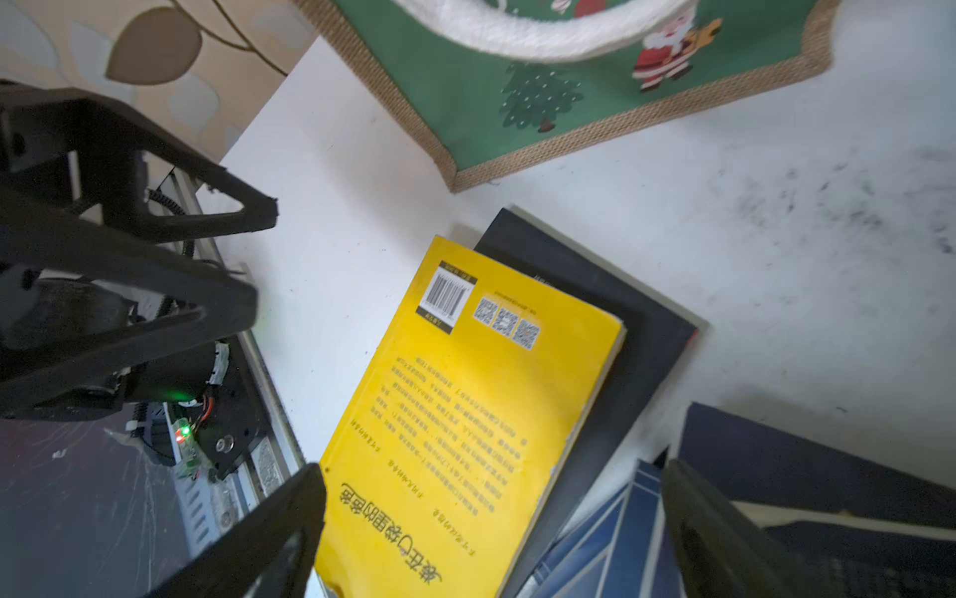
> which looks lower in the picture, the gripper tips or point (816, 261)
the gripper tips
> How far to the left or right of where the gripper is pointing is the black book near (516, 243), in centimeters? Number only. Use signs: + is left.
-2.0
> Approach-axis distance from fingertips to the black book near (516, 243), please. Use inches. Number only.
6.5
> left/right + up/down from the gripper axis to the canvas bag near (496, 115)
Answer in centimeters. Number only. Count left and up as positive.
(-0.5, 8.7)
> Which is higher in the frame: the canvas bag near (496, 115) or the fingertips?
the canvas bag near (496, 115)
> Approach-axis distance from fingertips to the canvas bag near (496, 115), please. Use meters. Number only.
0.203
